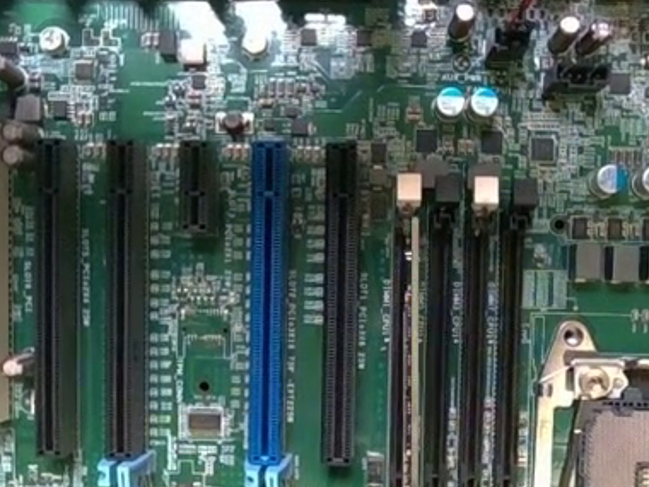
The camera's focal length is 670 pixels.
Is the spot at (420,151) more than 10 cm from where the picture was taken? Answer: yep
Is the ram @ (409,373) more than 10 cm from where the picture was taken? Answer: yep
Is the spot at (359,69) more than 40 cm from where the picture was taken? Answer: nope
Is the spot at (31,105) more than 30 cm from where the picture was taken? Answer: nope
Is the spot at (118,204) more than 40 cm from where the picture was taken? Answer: nope
